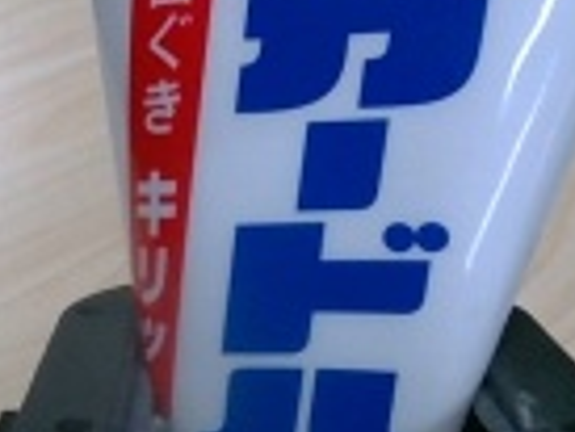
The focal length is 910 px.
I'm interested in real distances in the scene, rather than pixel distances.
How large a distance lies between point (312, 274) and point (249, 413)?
0.01 meters

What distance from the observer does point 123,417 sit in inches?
3.03

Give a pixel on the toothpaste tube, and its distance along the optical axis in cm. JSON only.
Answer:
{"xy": [363, 266], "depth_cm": 8.0}

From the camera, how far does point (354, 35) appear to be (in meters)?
0.08

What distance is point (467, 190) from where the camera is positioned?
0.258 ft

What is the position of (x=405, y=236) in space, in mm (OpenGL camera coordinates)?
(10, -2, -79)

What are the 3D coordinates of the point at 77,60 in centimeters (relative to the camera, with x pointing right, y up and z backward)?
(-7.6, 5.5, -32.8)

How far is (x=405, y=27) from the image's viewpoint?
0.08 meters

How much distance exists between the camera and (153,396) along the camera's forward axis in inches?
3.30

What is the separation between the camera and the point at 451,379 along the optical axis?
0.08 metres

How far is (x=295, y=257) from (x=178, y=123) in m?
0.02

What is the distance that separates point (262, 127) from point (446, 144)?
15 mm

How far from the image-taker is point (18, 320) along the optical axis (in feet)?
0.79

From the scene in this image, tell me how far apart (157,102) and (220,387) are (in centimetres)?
2.6

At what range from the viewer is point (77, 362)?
0.08 m
